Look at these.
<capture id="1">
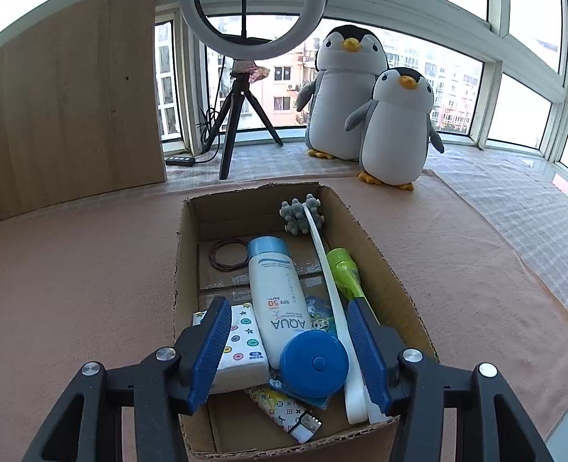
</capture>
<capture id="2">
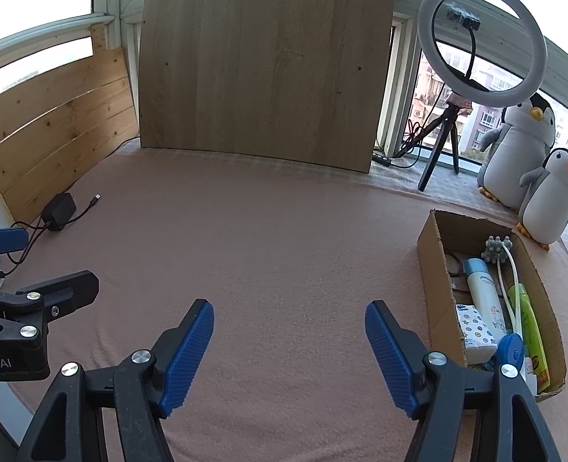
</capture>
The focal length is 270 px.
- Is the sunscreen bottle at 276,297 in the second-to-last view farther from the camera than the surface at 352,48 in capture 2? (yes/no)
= No.
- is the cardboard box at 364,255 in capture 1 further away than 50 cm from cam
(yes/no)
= No.
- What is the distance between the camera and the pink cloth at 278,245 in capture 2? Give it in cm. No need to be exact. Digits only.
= 35
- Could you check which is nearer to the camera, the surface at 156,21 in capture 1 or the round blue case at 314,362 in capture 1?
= round blue case at 314,362 in capture 1
